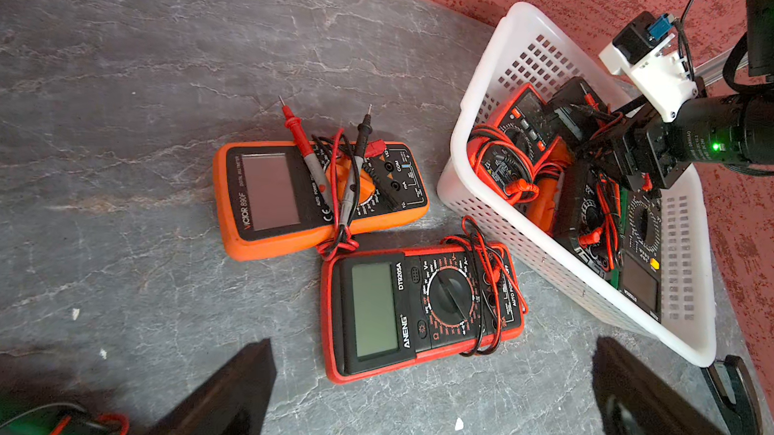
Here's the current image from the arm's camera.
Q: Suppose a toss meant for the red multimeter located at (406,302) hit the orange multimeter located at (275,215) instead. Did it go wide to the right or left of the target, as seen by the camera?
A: left
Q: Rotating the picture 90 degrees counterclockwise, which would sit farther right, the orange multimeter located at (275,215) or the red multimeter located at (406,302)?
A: the red multimeter
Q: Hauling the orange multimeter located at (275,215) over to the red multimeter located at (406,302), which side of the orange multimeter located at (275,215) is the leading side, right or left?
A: right
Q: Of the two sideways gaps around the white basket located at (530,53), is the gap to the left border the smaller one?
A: no
